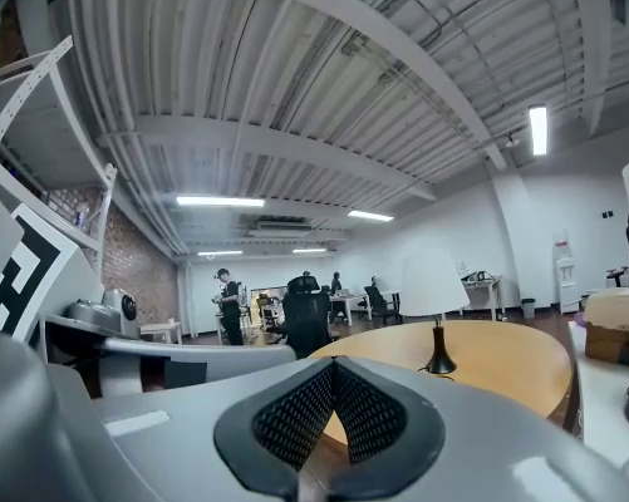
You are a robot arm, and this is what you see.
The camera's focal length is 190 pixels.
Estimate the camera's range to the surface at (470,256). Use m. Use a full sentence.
The distance from the camera to the surface at (470,256) comes out to 3.14 metres.

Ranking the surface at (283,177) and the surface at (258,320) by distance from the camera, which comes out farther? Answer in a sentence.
In terms of distance to the camera, between the surface at (283,177) and the surface at (258,320) the larger belongs to the surface at (258,320).

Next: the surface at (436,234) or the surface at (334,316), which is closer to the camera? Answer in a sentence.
Of the surface at (436,234) and the surface at (334,316), the one in front from the camera's view is the surface at (436,234).

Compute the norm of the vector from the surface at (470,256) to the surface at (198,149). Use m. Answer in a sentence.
The real-world distance between the surface at (470,256) and the surface at (198,149) is approximately 5.07 metres.

